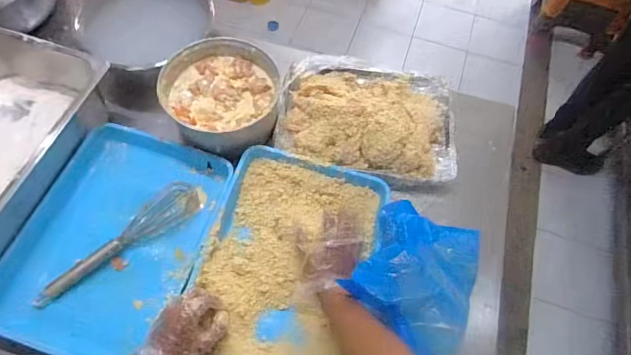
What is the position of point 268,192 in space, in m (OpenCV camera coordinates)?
(-0.092, 0.029, 0.798)

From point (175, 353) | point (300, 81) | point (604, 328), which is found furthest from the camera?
point (604, 328)

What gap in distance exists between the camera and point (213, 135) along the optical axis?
82.7 centimetres

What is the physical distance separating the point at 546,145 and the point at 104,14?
1.939 m

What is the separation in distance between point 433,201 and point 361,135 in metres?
0.209

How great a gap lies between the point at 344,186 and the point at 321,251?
16.1 centimetres

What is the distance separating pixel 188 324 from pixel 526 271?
53.63 inches

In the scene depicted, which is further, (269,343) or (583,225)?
(583,225)

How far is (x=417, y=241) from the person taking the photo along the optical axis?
0.657m

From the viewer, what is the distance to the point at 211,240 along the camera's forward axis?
0.723 metres

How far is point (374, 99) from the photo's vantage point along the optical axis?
2.820ft

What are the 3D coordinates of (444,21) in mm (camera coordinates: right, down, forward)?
(685, -829, 2161)

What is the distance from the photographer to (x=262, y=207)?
2.591 feet

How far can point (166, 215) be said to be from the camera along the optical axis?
76.9 cm

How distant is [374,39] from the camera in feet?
6.915

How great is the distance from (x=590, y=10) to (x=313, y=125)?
178.3 centimetres

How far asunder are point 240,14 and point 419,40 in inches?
36.77

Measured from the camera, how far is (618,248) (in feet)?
4.772

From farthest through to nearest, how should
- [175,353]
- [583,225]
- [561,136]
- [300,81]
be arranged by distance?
[561,136]
[583,225]
[300,81]
[175,353]

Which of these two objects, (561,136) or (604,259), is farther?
(561,136)

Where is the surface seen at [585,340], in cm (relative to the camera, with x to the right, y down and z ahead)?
(98.1, 59.4, 148.1)

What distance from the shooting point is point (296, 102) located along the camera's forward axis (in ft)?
2.847
